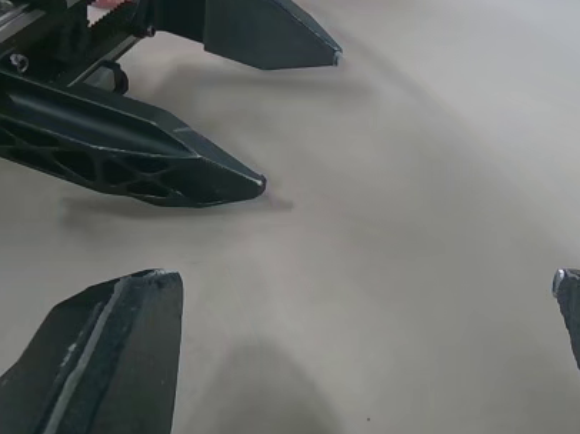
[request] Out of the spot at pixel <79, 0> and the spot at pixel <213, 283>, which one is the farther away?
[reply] the spot at pixel <79, 0>
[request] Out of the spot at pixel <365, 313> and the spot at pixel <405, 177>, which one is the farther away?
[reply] the spot at pixel <405, 177>
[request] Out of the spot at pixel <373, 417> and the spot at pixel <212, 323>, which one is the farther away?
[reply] the spot at pixel <212, 323>
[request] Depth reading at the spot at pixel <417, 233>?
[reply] 138 millimetres
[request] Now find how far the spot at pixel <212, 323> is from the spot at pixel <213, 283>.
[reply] 12 millimetres
